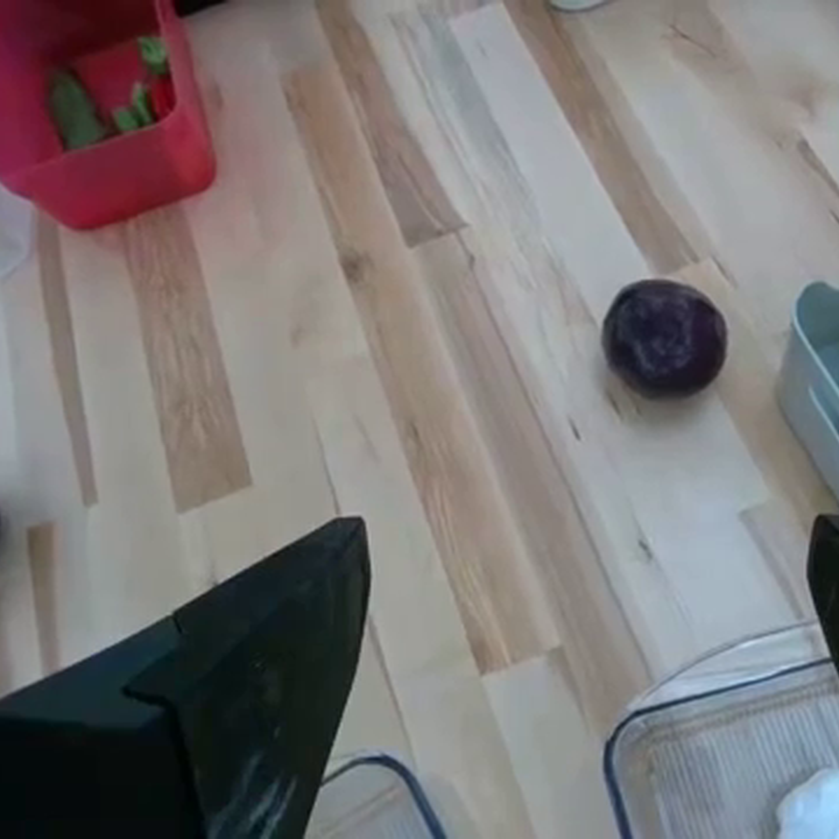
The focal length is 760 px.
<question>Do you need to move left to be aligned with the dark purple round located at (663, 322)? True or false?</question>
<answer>False</answer>
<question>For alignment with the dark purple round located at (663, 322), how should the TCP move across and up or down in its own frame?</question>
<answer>It's 6 centimeters right and 3 centimeters down in the gripper's frame.</answer>
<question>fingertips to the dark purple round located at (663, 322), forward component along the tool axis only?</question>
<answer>That'd be 28 centimeters.</answer>
